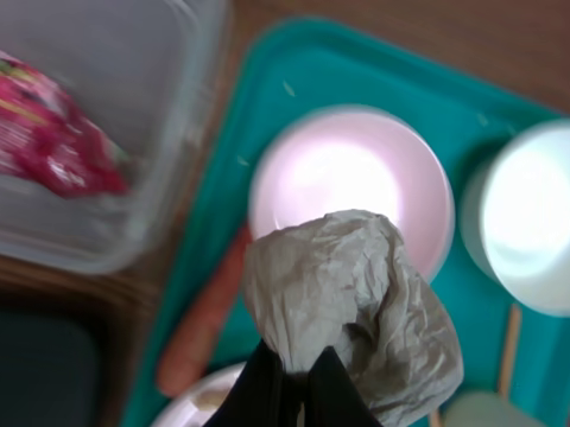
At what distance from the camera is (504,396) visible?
280 mm

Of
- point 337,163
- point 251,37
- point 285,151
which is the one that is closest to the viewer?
point 285,151

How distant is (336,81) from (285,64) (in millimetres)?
37

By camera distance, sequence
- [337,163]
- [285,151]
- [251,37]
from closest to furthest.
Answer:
[285,151] → [337,163] → [251,37]

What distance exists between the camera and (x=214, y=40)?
0.848 feet

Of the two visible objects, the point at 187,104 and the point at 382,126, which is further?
the point at 187,104

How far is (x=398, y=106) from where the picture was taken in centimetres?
27.3

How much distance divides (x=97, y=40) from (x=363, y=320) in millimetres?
250

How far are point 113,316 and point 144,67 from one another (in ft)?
0.547

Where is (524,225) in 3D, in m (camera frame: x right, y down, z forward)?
(0.178, 0.009, 0.280)

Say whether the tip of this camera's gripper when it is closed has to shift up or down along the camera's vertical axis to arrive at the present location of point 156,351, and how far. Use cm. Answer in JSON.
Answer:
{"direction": "down", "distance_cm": 5.6}

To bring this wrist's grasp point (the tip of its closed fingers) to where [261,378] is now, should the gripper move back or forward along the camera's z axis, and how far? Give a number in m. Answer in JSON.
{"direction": "back", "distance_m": 0.027}

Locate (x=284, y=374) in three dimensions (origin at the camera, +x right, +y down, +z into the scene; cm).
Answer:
(0.0, 3.2, 7.6)

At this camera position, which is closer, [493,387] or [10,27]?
[10,27]

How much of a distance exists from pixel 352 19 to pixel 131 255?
0.735 ft

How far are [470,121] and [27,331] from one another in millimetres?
337

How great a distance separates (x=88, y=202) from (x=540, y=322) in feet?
1.108

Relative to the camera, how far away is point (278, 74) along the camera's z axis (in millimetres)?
264

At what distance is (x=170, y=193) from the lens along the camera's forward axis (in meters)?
0.257

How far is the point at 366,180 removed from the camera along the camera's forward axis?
0.250 meters

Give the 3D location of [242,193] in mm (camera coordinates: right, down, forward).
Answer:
(-28, -13, 263)

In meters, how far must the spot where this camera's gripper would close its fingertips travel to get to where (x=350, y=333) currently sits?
0.018

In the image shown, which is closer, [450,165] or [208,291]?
[208,291]

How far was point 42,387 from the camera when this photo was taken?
0.253m

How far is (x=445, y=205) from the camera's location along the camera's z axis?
0.754ft

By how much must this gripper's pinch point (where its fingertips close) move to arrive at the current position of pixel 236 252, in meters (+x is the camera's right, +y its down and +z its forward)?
(-0.032, -0.009, 0.152)

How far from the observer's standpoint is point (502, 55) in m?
0.283
